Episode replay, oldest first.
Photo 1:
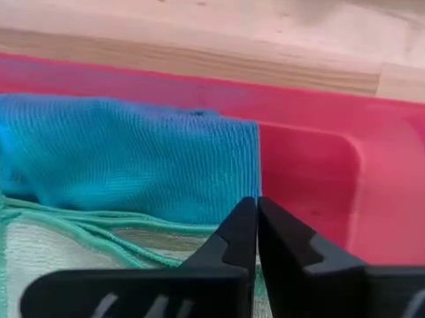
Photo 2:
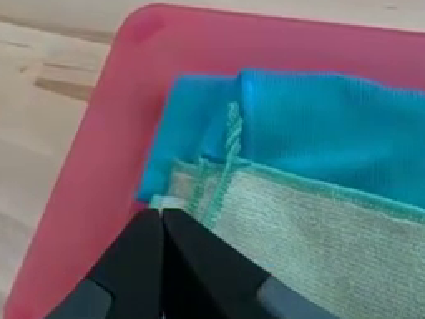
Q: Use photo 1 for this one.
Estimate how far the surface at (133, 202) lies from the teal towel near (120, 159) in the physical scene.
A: 2.2cm
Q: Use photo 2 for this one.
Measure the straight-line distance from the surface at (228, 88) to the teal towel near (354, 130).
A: 6.7cm
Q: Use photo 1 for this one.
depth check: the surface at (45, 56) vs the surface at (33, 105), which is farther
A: the surface at (45, 56)
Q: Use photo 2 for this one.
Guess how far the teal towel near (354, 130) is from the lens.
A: 26.7cm
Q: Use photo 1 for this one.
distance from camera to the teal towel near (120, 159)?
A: 13.5cm
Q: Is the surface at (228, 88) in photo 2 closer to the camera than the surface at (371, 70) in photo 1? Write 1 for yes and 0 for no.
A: 0
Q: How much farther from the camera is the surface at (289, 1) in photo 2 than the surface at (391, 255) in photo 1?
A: 18.4cm
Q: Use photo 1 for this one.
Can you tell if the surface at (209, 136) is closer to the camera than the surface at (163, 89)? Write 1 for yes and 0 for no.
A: 1
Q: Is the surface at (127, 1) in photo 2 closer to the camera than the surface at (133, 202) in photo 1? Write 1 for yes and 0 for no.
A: 0
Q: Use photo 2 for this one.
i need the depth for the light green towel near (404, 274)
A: 22.8cm
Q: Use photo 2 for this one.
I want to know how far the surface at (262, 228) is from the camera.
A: 25.0cm
